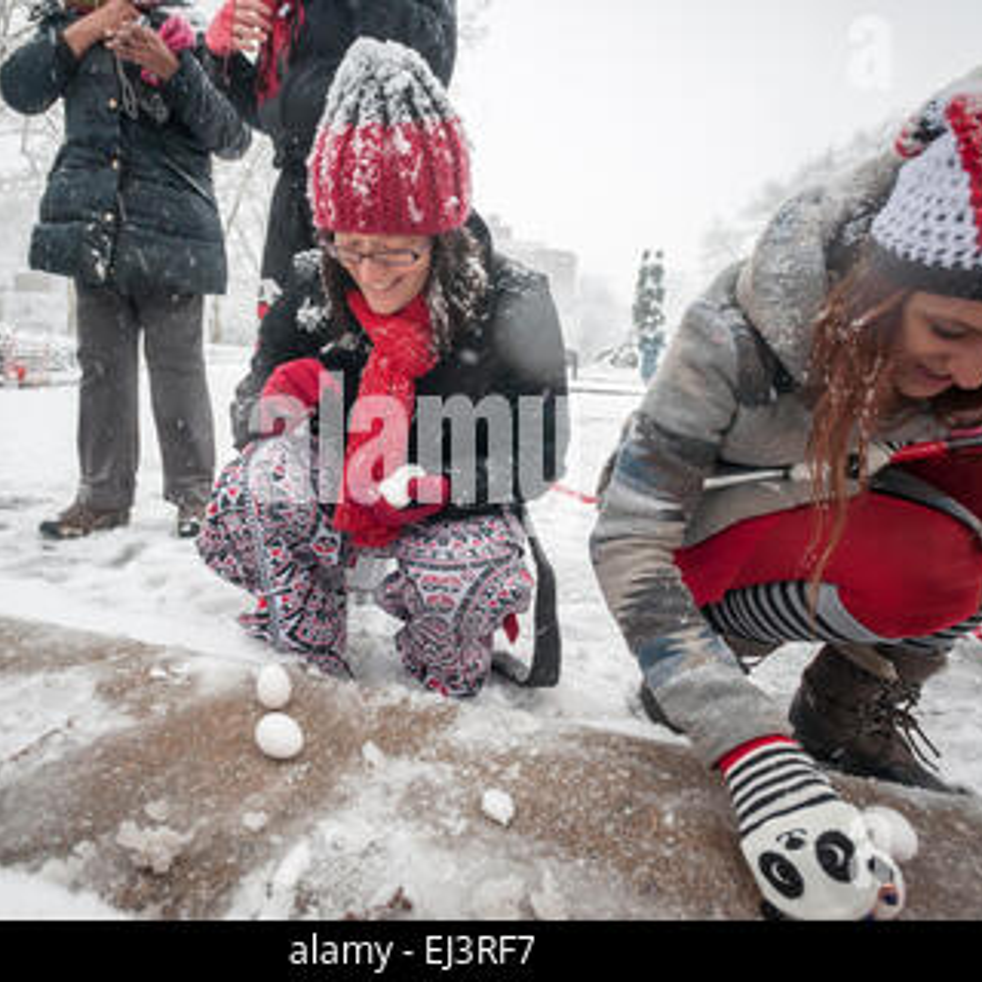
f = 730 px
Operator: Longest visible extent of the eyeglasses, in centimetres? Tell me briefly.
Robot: 13 cm.
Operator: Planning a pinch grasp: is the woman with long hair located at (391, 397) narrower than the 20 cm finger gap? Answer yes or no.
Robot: no
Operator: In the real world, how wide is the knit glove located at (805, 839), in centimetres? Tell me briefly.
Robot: 11 cm or so.
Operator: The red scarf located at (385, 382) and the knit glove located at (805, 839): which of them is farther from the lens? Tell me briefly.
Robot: the red scarf
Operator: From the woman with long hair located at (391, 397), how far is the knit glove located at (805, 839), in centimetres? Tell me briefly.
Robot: Best guess: 72 cm.
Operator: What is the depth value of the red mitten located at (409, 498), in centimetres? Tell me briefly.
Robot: Somewhere near 103 cm.
